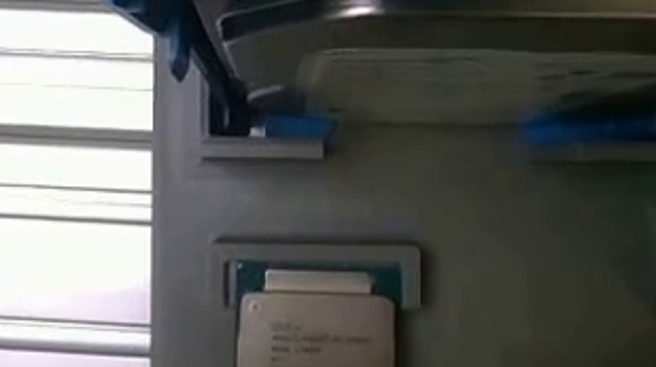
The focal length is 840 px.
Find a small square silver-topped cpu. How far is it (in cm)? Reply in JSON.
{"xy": [313, 351], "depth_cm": 22.4}
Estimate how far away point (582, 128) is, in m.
0.218
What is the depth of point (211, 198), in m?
0.238
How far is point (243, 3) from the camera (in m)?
0.102
